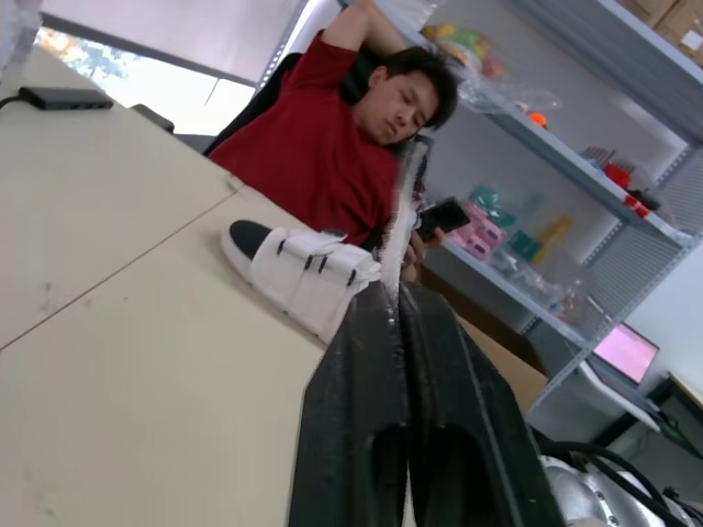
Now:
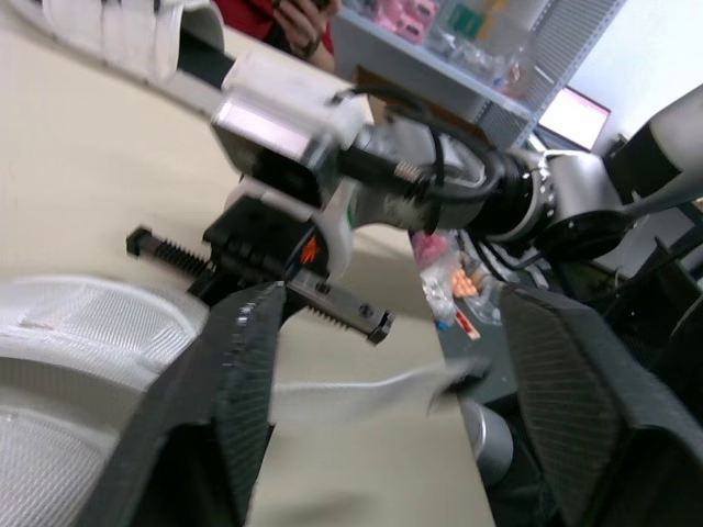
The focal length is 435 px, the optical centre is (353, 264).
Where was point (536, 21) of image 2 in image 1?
[588, 256]
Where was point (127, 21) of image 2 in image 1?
[321, 287]
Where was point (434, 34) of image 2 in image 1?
[497, 254]
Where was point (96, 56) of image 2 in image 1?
[281, 306]
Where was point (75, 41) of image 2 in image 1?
[269, 292]
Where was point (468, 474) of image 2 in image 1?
out of view
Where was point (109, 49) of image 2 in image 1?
[295, 305]
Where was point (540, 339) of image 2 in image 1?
on the gripper
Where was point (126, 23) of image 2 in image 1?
[319, 288]
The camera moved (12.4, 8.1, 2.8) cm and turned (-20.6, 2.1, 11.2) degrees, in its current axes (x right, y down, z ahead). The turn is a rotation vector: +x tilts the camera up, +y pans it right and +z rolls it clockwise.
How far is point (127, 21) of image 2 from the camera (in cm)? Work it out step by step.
Match in image 1: (321, 287)
Lens distortion: small
Without the rotation = (321, 287) rotated by (20.6, -2.1, -11.2) degrees = (293, 135)
Parallax in x = 293 − 127 = 166 px
Pixels from centre = 293 − 353 = -60 px
Depth = (focal length × move right − pixels from centre × move ahead) / parallax = (435 × 12.4 − (-60) × 2.8) / 166 = (5394 − (-168)) / 166 = 5562 / 166 = 33.5 cm
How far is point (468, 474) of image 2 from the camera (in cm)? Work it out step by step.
Match in image 1: out of view, so can't triangulate
Depth ≈ 22.3 cm
